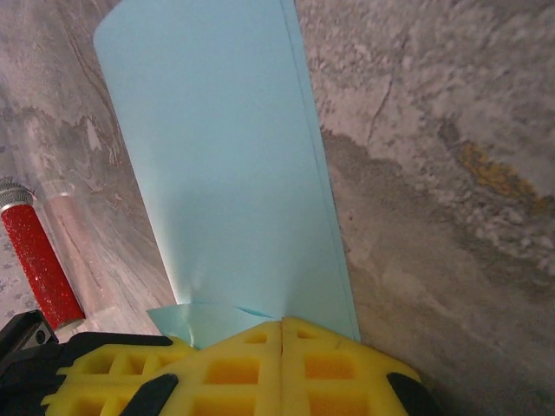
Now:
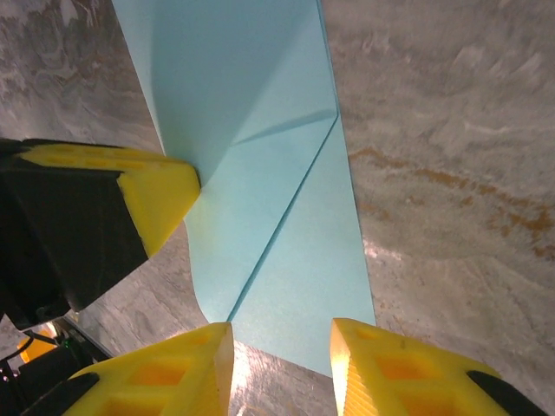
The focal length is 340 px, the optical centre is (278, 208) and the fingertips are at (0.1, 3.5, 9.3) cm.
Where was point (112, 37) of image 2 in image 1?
[131, 184]
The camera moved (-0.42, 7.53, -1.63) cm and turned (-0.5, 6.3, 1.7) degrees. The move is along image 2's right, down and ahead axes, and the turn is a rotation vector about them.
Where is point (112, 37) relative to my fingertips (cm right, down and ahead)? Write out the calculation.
Match in image 1: (131, 184)
Lens distortion: small
Without the rotation = (131, 184) rotated by (0.5, -6.3, -1.7) degrees = (83, 185)
Disparity in y = 185 - 37 = 148 px
Pixels from centre = 185 - 208 = -23 px
Depth = (focal length * move down - pixels from centre * move ahead) / disparity = (340 * 7.53 - (-23) * (-1.63)) / 148 = (2560.2 - 37.49) / 148 = 2522.71 / 148 = 17.0 cm
Right of the camera: about -8.4 cm
Down from the camera: about -8.7 cm
From the fingertips = (right, down, depth) - fingertips = (-8.4, -8.7, 17.0) - (0.1, 3.5, 9.3) = (-8.5, -12.2, 7.7) cm
If I closed now, would that point be between the fingertips? no
